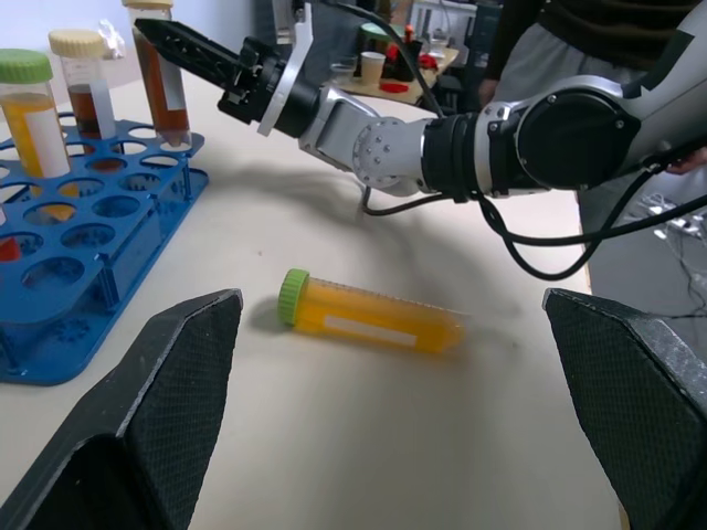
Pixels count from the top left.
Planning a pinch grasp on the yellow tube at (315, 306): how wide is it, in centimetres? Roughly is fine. Probably around 3 cm.
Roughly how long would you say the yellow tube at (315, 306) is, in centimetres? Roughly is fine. Somewhere around 11 cm.
